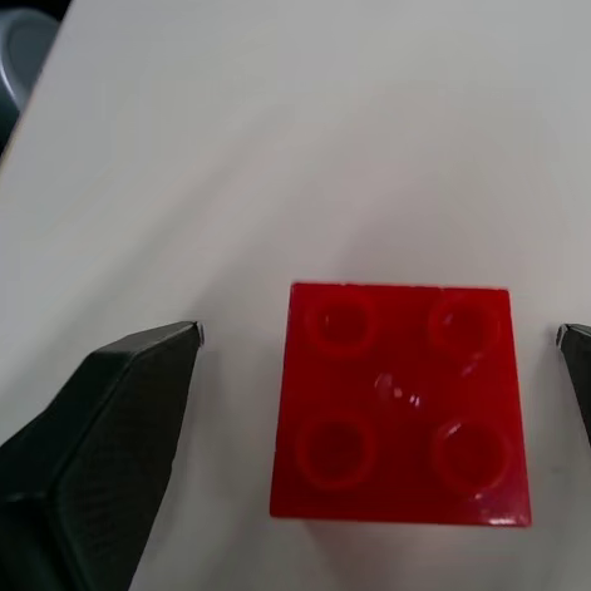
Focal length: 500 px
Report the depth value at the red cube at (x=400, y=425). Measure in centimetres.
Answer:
6.8 cm
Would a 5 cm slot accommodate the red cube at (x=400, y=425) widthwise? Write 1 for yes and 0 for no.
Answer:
1
